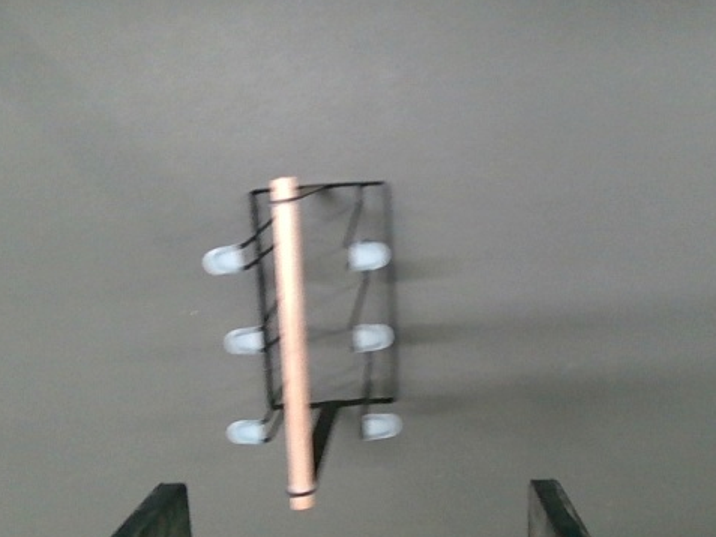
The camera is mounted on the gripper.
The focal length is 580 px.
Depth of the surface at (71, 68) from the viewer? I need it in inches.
22.4in

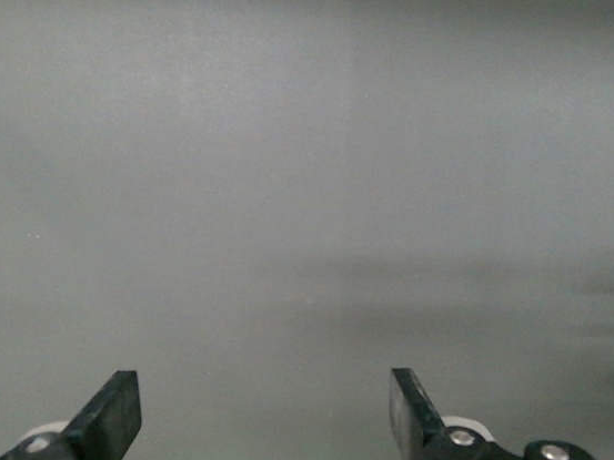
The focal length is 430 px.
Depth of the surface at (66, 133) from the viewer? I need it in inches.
21.9in

